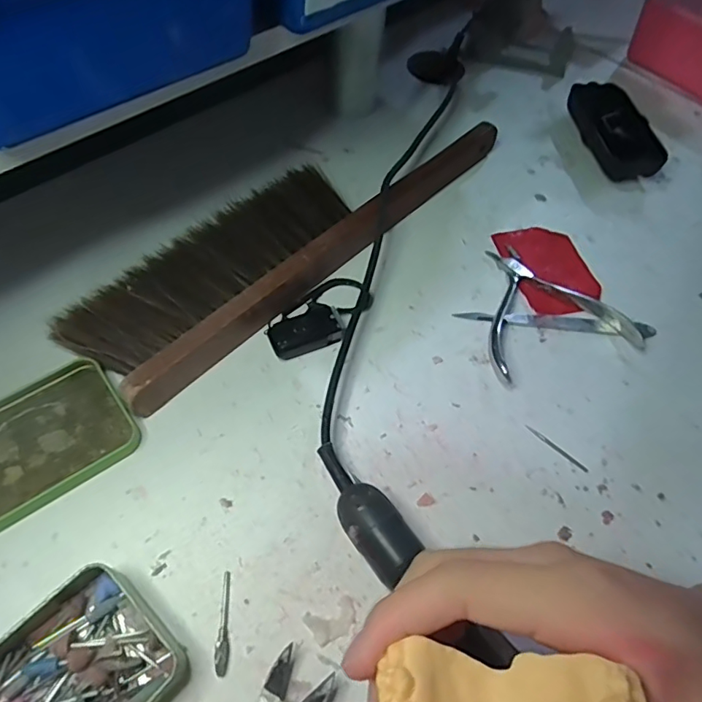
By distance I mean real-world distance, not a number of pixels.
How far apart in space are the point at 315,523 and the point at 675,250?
352 millimetres

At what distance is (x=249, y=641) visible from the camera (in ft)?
0.813

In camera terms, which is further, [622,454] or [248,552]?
[622,454]

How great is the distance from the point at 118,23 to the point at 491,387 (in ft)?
0.883

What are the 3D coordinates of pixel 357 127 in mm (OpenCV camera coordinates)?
(6, -203, 474)

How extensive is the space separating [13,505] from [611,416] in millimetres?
346

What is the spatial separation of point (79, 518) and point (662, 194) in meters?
0.503

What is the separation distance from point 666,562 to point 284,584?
20.3 centimetres

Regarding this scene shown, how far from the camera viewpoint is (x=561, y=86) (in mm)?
526

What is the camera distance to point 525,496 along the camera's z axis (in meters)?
0.295

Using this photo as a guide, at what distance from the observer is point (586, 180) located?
1.485 ft

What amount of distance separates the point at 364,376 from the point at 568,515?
142mm

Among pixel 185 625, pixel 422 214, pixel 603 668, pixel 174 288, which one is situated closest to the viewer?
pixel 603 668

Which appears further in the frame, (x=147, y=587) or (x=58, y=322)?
(x=58, y=322)

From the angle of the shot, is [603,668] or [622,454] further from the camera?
[622,454]

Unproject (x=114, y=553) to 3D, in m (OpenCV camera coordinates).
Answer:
(-0.120, 0.103, 0.266)

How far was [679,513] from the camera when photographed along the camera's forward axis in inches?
11.65

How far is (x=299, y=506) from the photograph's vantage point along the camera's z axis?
28.4 centimetres

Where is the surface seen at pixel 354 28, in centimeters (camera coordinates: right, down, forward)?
(0.3, -26.4, 42.7)

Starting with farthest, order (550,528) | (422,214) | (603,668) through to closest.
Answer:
(422,214) → (550,528) → (603,668)

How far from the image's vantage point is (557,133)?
19.25 inches

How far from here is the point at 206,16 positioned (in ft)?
0.769

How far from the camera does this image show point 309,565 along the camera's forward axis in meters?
0.268
